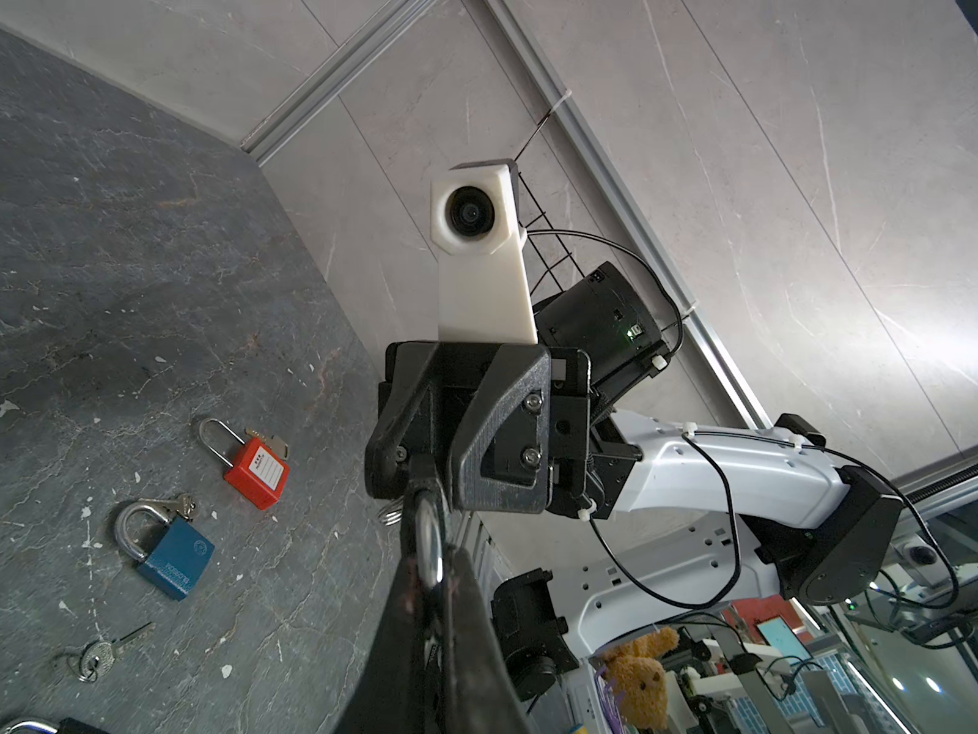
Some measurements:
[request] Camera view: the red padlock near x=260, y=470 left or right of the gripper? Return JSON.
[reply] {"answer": "left"}
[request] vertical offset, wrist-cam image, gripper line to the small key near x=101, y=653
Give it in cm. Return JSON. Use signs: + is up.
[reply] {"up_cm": -14.8}
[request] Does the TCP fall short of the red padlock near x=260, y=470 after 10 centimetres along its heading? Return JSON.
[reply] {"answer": true}
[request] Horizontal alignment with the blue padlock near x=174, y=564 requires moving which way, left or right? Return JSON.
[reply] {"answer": "left"}
